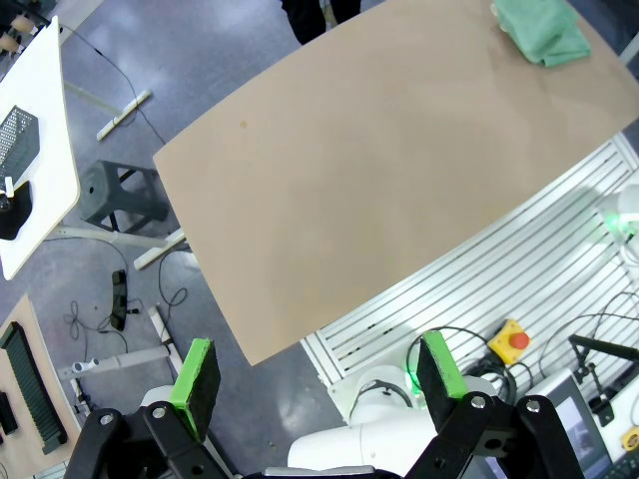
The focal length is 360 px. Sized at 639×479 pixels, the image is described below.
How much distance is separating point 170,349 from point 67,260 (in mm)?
1083

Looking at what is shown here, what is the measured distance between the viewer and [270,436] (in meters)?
1.662

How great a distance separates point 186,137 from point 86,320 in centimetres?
178.6

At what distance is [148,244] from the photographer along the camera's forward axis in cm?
170.2

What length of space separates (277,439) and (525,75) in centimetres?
182.2

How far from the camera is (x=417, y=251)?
70.0 centimetres

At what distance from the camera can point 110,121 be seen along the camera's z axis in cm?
209.4

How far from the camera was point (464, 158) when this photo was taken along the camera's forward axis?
2.281ft

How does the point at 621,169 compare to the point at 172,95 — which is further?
the point at 172,95

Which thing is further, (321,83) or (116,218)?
(116,218)

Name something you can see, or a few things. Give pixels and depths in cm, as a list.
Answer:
- towels [539,30]: 55.6 cm
- table [349,170]: 75.1 cm

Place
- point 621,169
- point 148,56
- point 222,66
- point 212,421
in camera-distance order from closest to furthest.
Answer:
point 621,169 → point 212,421 → point 222,66 → point 148,56

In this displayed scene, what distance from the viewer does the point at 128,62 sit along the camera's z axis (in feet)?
6.976

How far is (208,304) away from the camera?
180.1 centimetres

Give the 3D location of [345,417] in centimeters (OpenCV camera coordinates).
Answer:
(6.6, 41.6, 81.2)

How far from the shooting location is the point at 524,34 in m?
0.585

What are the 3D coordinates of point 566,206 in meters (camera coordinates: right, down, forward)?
(0.615, -0.099, 0.751)

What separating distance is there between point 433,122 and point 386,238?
270 millimetres
